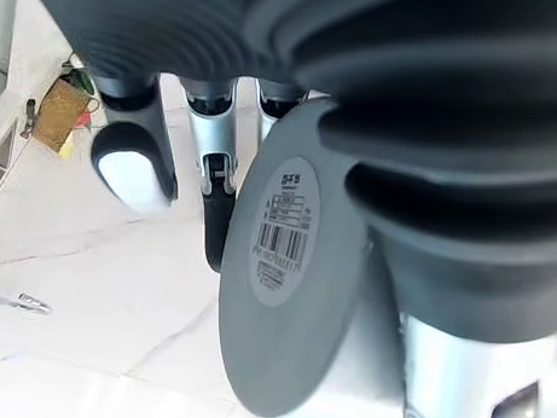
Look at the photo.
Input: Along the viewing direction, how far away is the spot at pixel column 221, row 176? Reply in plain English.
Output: Roughly 15.7 centimetres from the viewpoint.
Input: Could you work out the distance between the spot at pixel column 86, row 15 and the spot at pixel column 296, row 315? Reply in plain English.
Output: Best guess: 7.7 centimetres.
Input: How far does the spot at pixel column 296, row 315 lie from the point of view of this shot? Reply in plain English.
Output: The spot at pixel column 296, row 315 sits about 8.7 centimetres away.
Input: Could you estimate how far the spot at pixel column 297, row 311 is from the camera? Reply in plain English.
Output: Around 8.8 centimetres.
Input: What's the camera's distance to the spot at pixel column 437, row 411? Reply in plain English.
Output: Maybe 7.2 centimetres.
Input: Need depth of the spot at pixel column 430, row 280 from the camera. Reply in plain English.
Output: About 6.2 centimetres from the camera.
